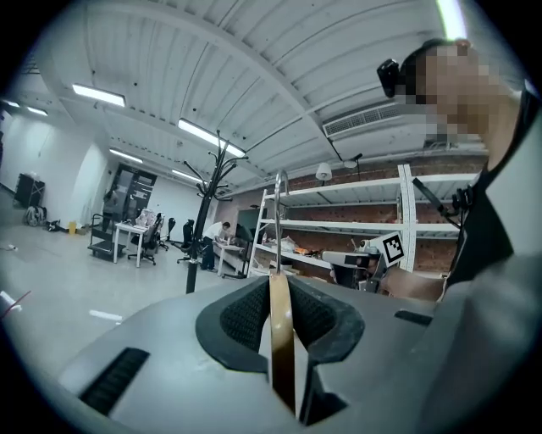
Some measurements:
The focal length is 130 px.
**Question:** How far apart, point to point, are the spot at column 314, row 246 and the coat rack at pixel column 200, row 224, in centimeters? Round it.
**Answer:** ~179 centimeters

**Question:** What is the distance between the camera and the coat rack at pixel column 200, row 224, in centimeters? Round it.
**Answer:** ~65 centimeters

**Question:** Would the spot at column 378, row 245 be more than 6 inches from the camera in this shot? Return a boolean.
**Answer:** true

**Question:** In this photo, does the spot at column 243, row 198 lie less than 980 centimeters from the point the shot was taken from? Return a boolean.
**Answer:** true

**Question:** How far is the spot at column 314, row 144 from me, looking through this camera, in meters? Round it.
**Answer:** ~2.04 meters

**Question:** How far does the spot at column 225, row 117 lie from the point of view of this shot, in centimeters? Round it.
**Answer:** ~171 centimeters

